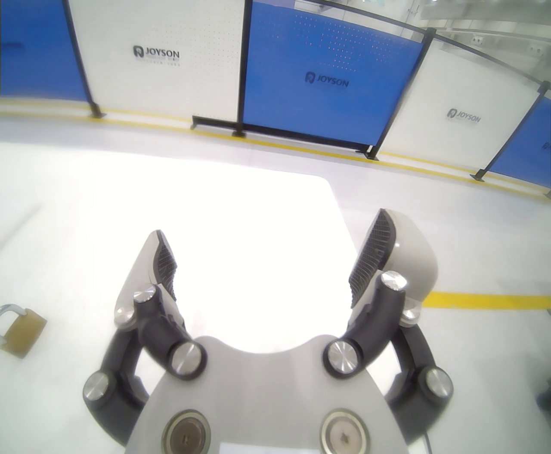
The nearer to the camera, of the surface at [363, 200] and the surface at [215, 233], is the surface at [215, 233].
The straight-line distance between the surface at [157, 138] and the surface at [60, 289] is 1.98m.
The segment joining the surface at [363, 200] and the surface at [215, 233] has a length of 1.56m.
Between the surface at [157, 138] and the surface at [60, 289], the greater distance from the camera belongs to the surface at [157, 138].
